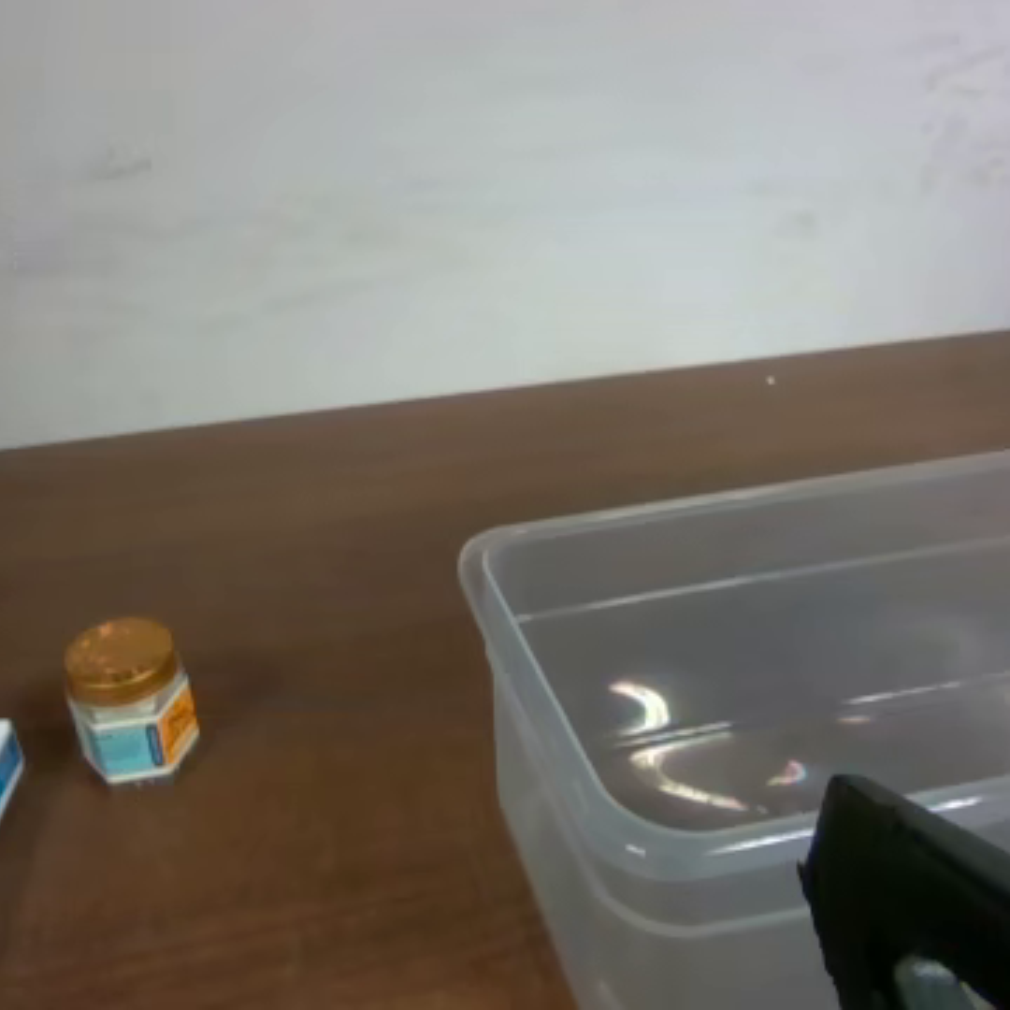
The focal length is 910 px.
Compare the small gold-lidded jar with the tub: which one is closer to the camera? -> tub
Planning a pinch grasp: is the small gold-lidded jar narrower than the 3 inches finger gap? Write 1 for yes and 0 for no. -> 1
